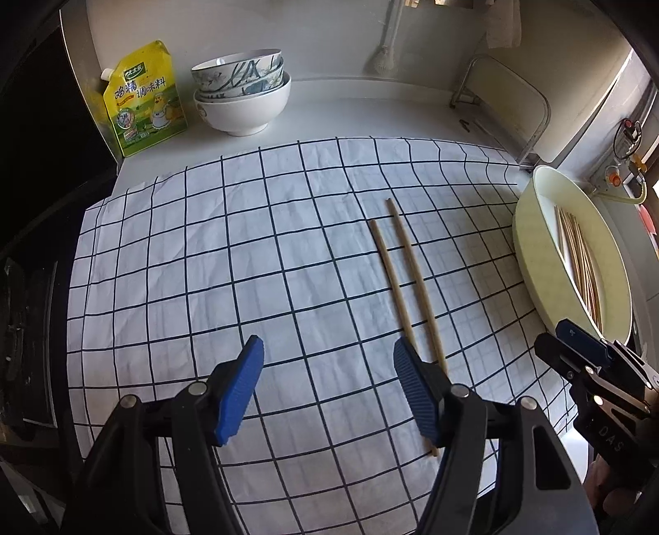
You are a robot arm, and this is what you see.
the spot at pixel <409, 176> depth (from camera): 30 cm
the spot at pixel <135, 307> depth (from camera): 20 cm
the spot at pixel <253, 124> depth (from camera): 28 cm
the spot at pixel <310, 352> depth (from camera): 20 cm
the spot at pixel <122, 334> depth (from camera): 18 cm
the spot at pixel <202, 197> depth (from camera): 25 cm
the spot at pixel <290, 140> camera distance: 31 cm
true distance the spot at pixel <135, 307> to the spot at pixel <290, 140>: 29 cm
